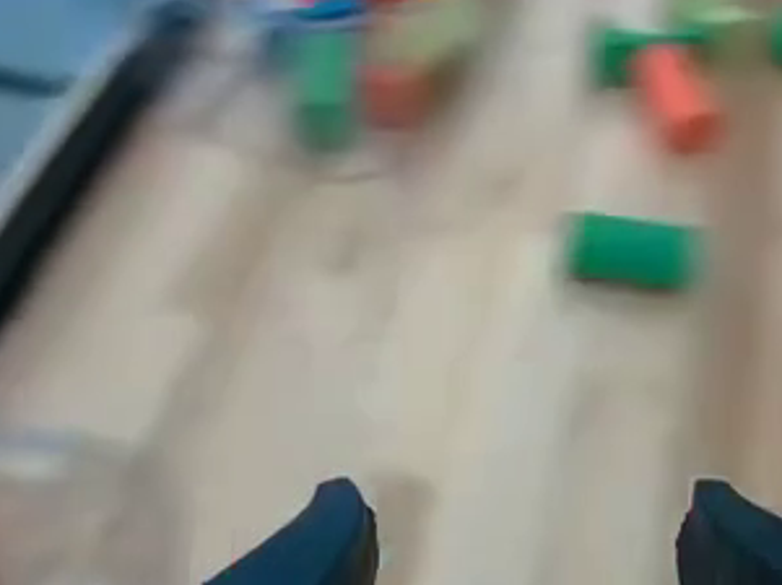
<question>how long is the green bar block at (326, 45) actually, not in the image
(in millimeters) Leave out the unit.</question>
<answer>67</answer>
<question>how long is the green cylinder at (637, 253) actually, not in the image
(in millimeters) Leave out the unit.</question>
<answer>59</answer>
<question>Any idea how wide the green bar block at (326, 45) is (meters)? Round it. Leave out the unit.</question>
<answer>0.03</answer>
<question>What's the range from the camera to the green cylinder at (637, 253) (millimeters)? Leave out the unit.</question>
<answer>397</answer>
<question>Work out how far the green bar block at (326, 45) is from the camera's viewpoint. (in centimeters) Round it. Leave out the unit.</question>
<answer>46</answer>
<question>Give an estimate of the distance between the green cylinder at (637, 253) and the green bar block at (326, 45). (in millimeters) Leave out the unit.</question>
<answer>206</answer>
